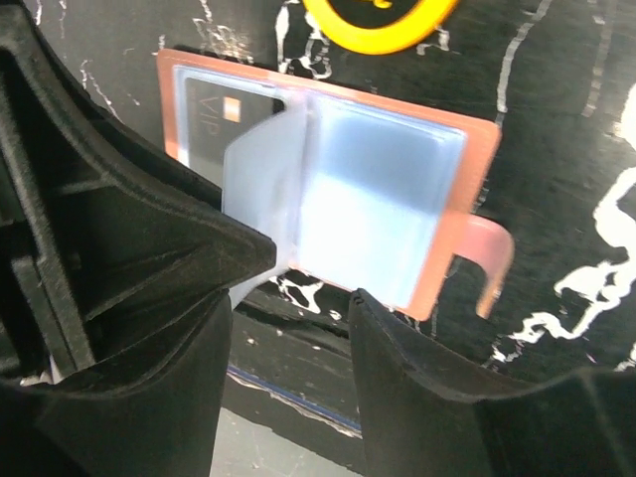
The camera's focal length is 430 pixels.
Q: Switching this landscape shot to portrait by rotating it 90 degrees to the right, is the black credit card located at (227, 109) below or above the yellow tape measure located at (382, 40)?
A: Above
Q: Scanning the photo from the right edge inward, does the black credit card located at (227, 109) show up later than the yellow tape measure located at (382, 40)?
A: Yes
